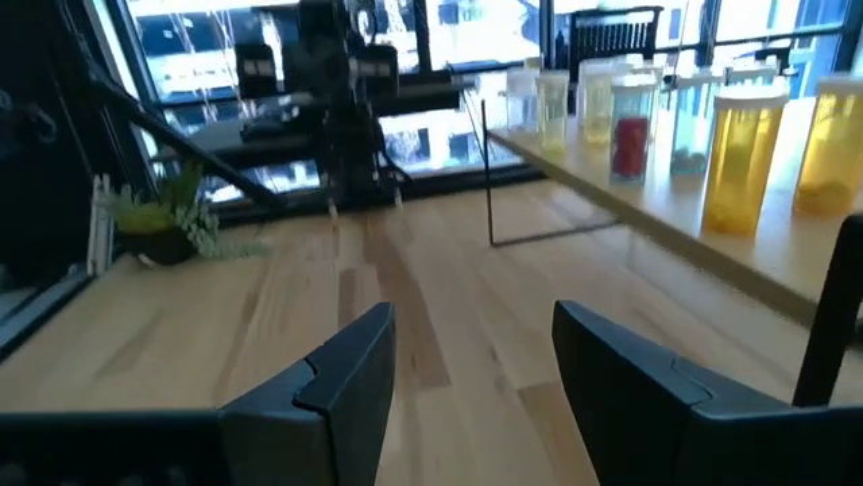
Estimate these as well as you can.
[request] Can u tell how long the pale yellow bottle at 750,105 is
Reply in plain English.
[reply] It's 6.3 cm long.
